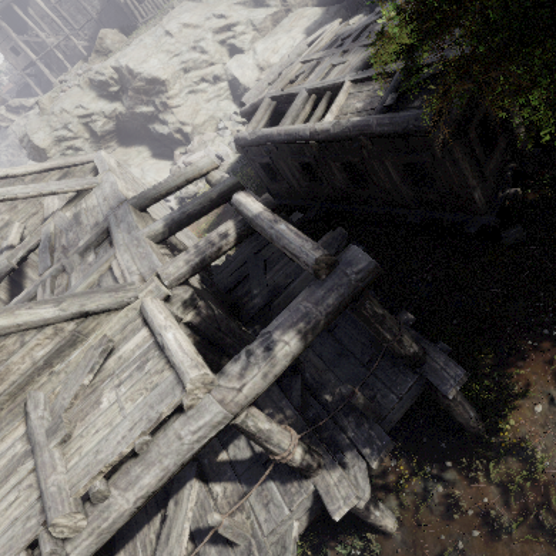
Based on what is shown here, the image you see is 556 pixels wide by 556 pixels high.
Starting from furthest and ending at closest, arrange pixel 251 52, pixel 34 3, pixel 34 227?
pixel 34 3
pixel 251 52
pixel 34 227

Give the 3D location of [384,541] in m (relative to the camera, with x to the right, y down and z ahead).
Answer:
(2.00, 4.86, 8.63)

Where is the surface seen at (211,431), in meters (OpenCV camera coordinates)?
(-0.88, 2.06, 6.39)

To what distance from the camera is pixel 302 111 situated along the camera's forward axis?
14.9 meters

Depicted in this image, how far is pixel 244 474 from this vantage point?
8.21m

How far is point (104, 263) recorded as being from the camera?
32.2ft

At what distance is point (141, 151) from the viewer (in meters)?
27.8

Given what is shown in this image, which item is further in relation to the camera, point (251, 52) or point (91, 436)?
point (251, 52)

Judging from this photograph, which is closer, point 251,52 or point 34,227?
point 34,227

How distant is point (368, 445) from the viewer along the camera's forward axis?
23.9ft

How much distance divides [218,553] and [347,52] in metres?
14.9

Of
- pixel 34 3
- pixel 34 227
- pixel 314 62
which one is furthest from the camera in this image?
pixel 34 3

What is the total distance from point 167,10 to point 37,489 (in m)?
29.8

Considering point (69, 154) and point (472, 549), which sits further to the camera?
point (69, 154)

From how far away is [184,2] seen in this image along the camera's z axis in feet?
90.0

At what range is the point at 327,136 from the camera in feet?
40.8

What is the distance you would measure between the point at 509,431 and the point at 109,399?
7.00 m

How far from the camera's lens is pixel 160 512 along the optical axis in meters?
8.76

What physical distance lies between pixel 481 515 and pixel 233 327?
5436 mm

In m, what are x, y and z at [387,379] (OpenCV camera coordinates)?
(1.87, 1.71, 7.74)

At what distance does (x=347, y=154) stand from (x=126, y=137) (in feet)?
66.4

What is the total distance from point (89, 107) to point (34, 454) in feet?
81.7

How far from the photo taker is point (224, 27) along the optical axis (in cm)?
2593
